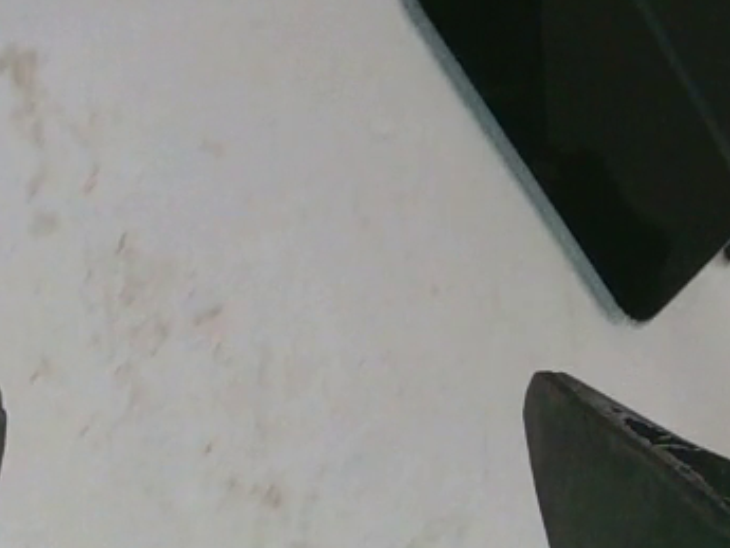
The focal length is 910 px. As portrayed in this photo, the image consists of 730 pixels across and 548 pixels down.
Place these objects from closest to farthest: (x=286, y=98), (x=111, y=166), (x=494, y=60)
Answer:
(x=111, y=166)
(x=286, y=98)
(x=494, y=60)

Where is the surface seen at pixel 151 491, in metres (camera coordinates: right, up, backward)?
(-0.059, -0.060, -0.245)

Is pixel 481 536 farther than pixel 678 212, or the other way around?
pixel 678 212

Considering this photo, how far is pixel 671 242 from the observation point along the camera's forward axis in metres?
0.333

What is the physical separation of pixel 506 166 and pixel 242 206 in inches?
3.73

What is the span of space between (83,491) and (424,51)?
167 mm

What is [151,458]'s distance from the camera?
245 mm

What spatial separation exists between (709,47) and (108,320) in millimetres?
236

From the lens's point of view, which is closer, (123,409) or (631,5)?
(123,409)

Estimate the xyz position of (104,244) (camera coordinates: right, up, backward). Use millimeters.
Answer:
(-70, 8, -238)

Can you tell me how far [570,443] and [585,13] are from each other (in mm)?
214

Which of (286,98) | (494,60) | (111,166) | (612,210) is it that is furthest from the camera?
(612,210)

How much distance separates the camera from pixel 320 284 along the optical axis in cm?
27.1

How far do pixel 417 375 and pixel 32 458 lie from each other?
0.120 meters

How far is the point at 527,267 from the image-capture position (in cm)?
30.9

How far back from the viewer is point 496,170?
0.994ft

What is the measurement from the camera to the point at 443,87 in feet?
0.958

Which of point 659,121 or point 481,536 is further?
point 659,121

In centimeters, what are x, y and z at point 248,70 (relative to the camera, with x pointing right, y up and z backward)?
(-3.4, 5.8, -25.9)

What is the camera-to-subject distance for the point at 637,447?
0.111 metres

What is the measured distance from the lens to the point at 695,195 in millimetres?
338

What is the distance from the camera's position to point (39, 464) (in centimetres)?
23.0
